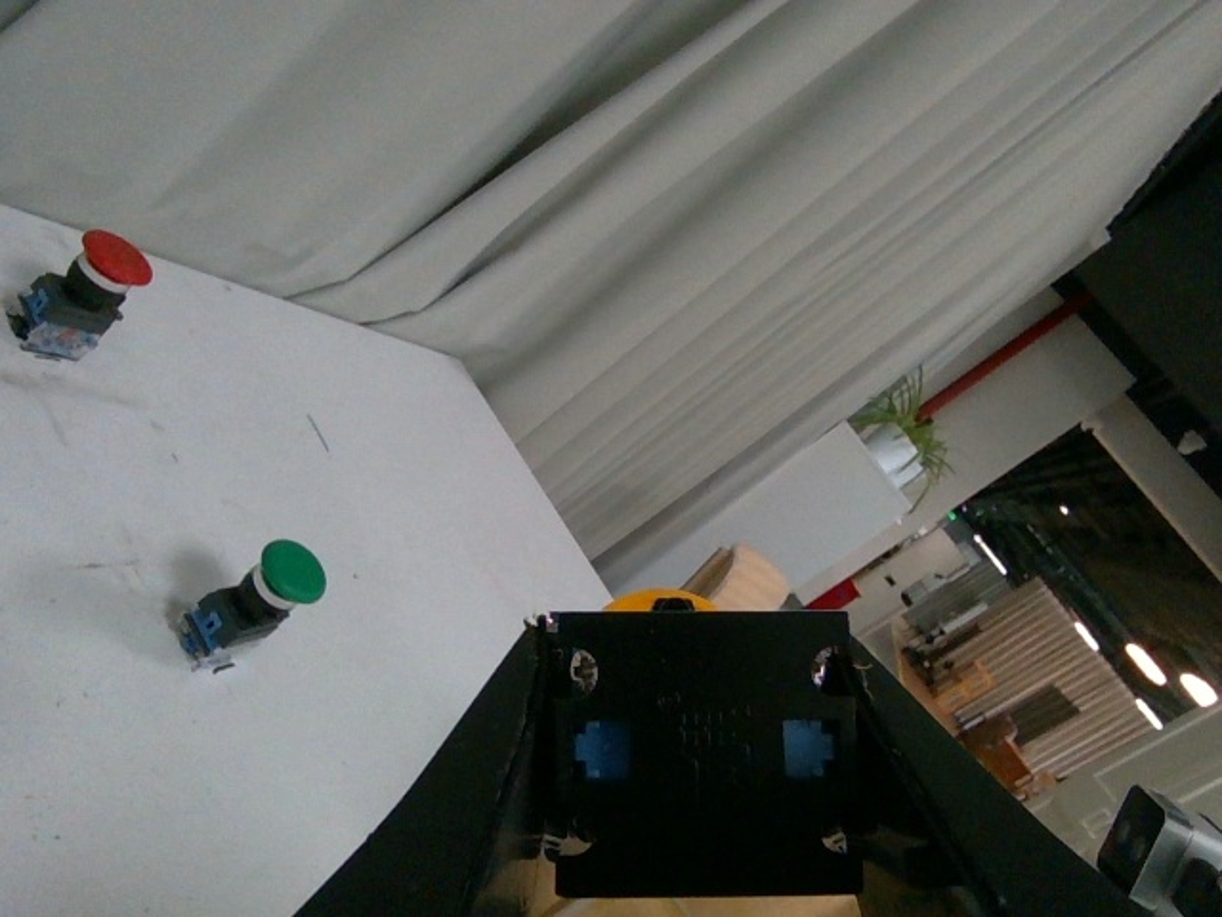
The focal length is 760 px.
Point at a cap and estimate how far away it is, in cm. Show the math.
Pixel: (294, 574)
Edges: (262, 572), (323, 572)
Apparent span = 323 - 262 = 61 px
Physical span ≈ 3.2 cm
Depth = focal length * physical span / apparent span = 760 * 3.2 / 61 = 39.9 cm
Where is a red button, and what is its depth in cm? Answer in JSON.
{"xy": [117, 258], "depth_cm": 42.2}
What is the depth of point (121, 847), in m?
0.312
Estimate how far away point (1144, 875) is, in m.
0.293
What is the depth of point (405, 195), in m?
0.644
